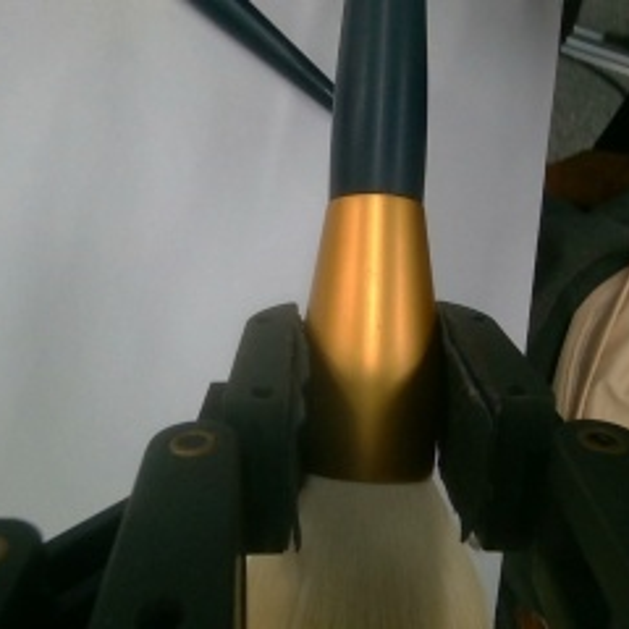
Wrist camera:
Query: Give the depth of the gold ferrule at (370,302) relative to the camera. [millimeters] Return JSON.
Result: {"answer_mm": 77}
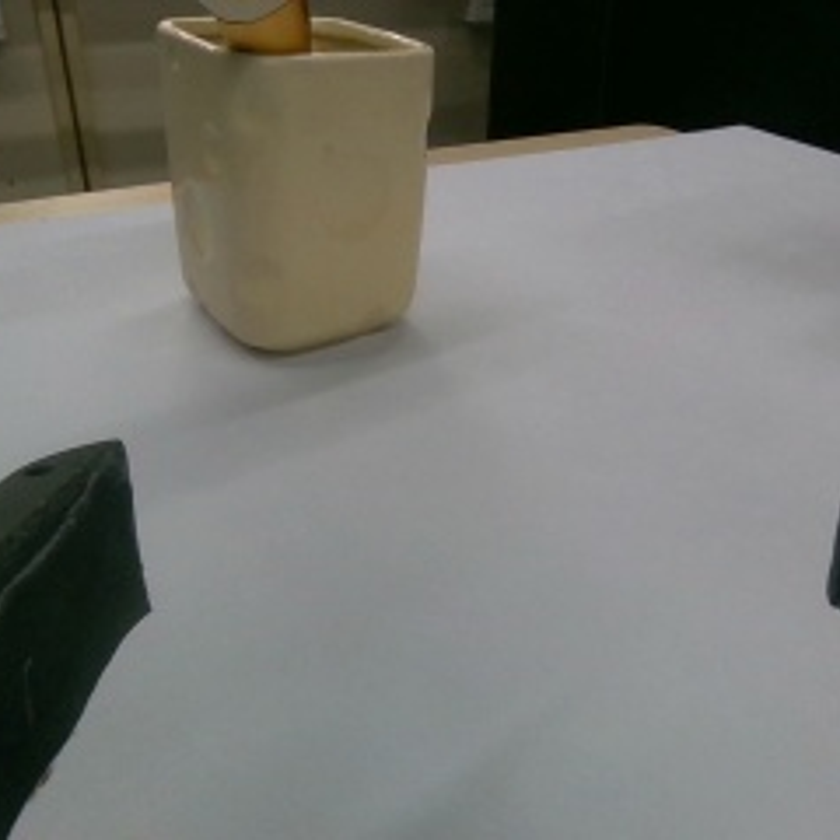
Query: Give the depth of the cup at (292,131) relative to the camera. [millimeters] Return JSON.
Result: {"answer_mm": 246}
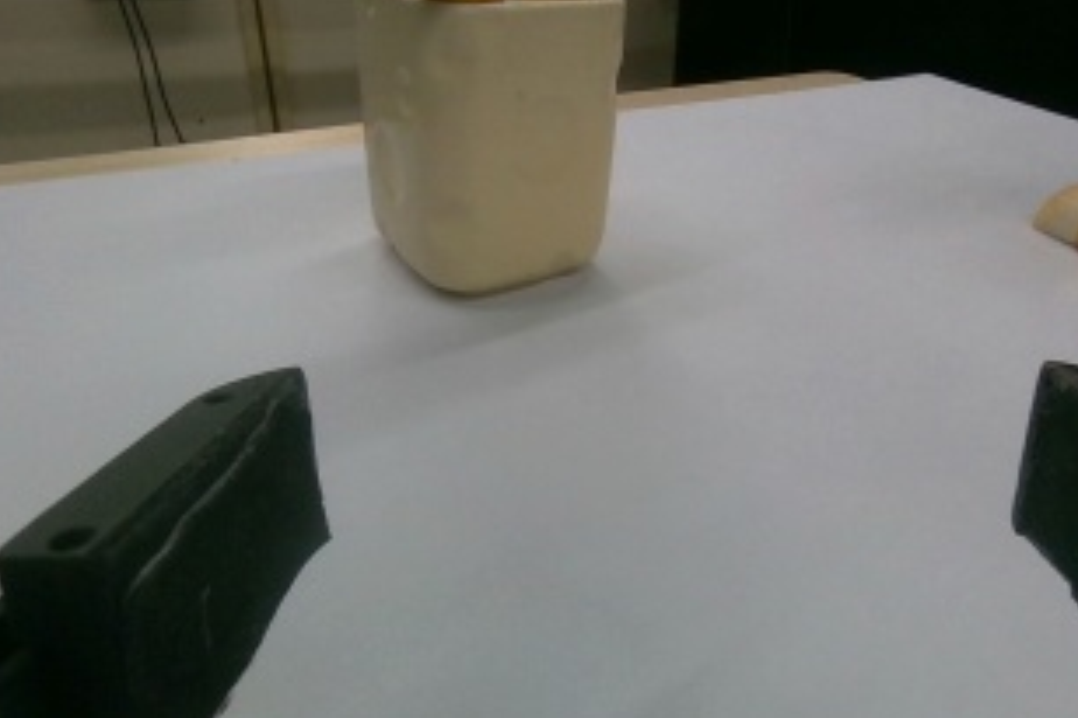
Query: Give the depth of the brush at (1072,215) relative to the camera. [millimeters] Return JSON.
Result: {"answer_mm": 385}
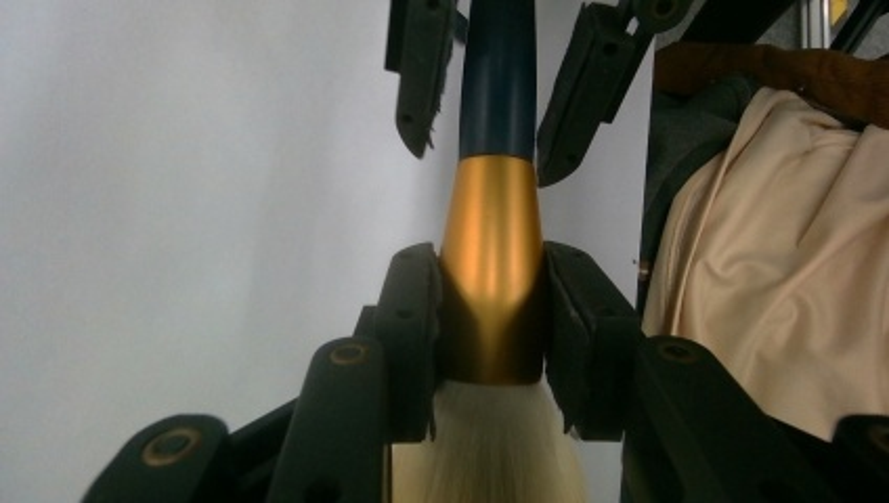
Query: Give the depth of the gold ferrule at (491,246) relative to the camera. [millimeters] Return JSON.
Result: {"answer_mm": 79}
